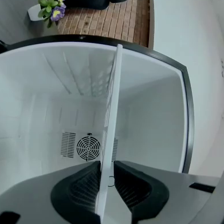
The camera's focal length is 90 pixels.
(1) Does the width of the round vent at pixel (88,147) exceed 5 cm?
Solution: yes
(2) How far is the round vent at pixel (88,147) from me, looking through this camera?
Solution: It's roughly 27.3 cm from the lens.
